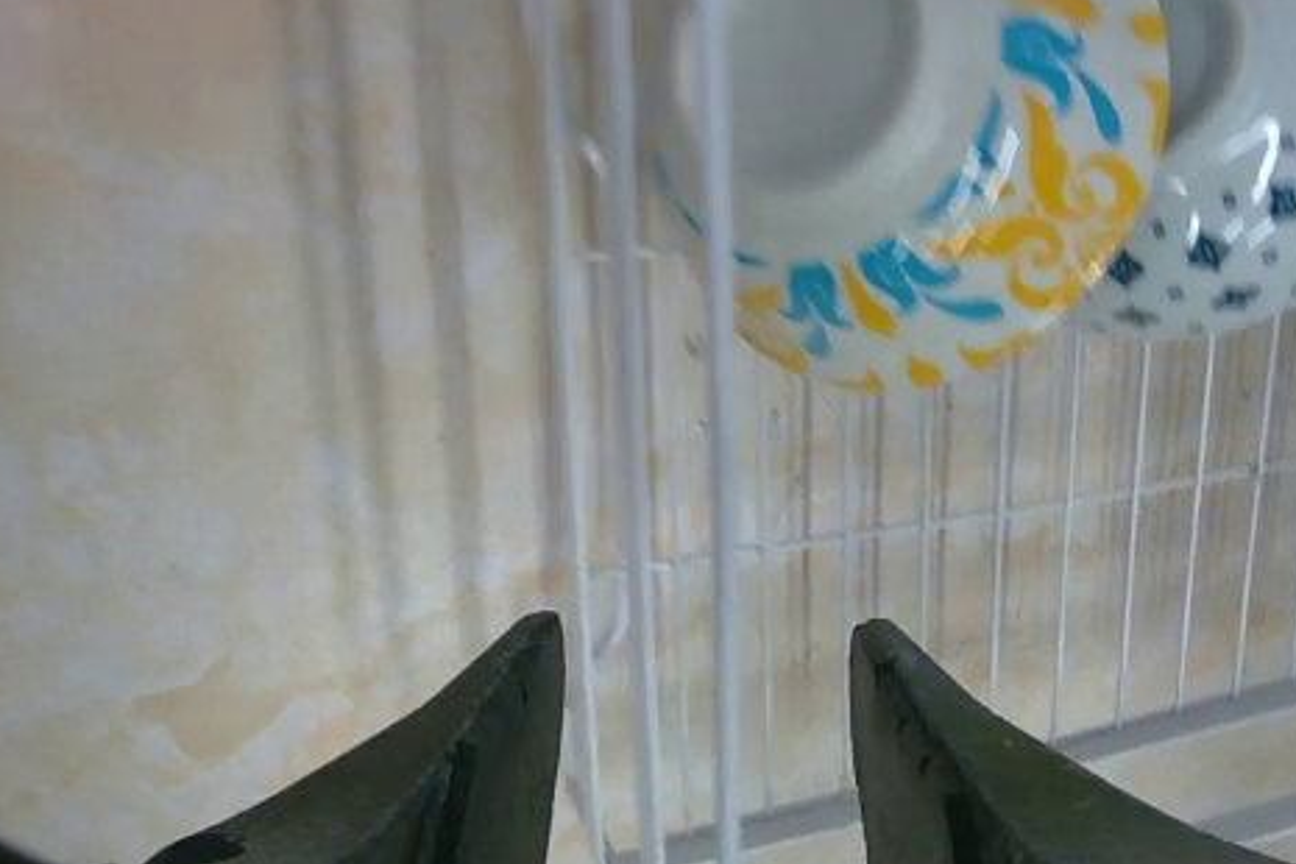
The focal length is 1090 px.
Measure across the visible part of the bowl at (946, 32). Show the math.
Actual size ~ 8.8 cm
Opposite edges: (731, 128), (1163, 112)
Size in the image = sqrt((1163 - 731)**2 + (128 - 112)**2) = 432 px
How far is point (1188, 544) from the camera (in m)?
0.424
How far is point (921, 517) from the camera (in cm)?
37.8
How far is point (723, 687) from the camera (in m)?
0.362
